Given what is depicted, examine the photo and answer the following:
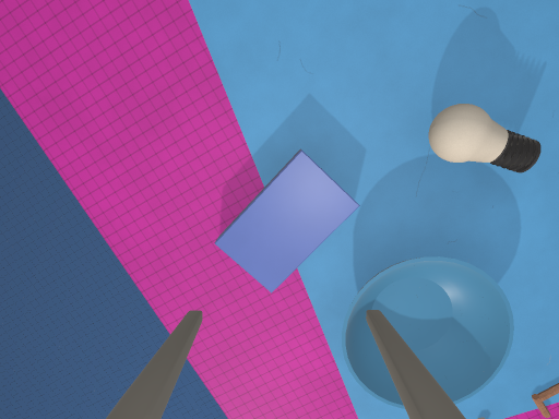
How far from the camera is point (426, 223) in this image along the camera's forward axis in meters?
0.288

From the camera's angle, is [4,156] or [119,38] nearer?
[119,38]

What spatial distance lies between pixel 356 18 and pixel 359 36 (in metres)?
0.013

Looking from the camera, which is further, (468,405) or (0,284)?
(0,284)

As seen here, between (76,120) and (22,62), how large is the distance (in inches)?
2.23

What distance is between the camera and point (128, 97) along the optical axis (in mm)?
272

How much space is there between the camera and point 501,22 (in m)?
0.255

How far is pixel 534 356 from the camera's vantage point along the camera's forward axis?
0.311m

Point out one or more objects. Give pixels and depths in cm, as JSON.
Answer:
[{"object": "bulb", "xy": [480, 140], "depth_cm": 23.4}, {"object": "box", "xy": [286, 222], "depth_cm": 26.7}, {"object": "bowl", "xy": [433, 324], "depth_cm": 30.2}]

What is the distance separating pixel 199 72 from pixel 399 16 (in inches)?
6.03

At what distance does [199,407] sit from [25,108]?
1255 mm

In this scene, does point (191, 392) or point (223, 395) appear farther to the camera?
point (191, 392)

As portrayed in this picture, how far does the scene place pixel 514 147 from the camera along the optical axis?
242 mm

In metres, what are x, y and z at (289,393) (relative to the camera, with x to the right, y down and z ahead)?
(0.010, 0.170, 0.325)

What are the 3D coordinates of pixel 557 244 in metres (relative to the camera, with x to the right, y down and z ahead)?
(0.230, 0.029, 0.290)

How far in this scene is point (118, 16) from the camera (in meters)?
0.260

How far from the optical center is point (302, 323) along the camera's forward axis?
30.9 cm

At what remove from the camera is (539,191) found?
0.921 feet
